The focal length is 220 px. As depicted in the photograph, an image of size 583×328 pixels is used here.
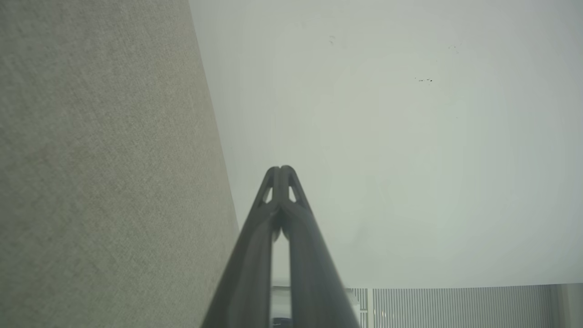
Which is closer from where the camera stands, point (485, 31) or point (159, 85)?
point (159, 85)

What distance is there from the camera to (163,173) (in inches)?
8.80

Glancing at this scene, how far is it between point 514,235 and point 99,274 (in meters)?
1.182

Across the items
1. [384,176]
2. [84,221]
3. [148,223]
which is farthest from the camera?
[384,176]

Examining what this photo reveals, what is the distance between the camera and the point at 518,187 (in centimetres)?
69.0

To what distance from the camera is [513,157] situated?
64.2 centimetres

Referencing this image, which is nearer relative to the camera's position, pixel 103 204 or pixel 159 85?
pixel 103 204

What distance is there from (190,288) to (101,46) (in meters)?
0.275

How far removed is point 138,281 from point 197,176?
13.7 cm

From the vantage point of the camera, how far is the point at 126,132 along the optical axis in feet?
0.577

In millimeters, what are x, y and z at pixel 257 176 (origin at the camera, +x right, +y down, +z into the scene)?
(-110, 68, 759)

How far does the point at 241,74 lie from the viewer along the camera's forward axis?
57.0 centimetres

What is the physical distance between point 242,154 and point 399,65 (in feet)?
1.649

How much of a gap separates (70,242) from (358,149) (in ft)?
2.081

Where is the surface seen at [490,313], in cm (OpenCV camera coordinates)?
(99.3, 77.3, 103.0)

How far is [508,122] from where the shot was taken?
1.939ft

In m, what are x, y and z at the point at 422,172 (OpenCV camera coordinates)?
(0.413, 0.048, 0.684)

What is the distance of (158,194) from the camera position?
8.53 inches

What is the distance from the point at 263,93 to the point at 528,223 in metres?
1.028

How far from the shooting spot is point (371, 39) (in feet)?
1.700

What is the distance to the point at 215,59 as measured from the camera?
552mm

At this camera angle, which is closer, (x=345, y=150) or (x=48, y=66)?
(x=48, y=66)

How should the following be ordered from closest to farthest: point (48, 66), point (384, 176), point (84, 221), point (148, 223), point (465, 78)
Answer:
point (48, 66) < point (84, 221) < point (148, 223) < point (465, 78) < point (384, 176)
